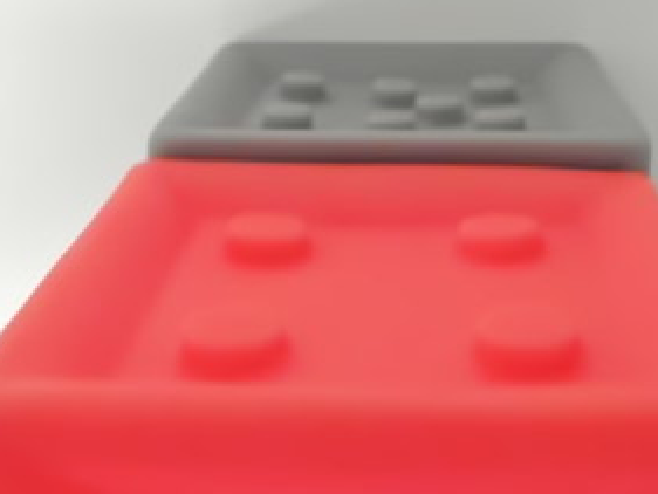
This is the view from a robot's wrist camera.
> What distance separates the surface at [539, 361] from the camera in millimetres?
About 82 mm from the camera.
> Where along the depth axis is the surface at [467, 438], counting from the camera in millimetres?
The surface at [467, 438] sits about 77 mm away.
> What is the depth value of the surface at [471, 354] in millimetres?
Depth: 85 mm.
